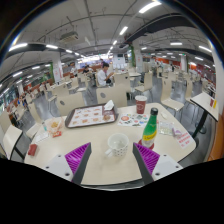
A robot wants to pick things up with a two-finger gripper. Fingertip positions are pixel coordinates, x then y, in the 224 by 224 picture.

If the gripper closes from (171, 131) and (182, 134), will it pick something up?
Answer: Yes

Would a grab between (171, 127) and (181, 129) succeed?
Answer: No

